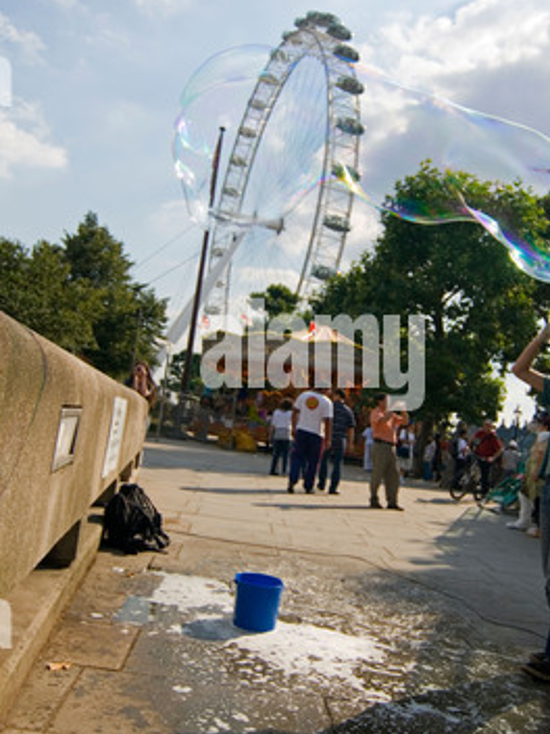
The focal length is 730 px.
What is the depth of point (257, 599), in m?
3.81
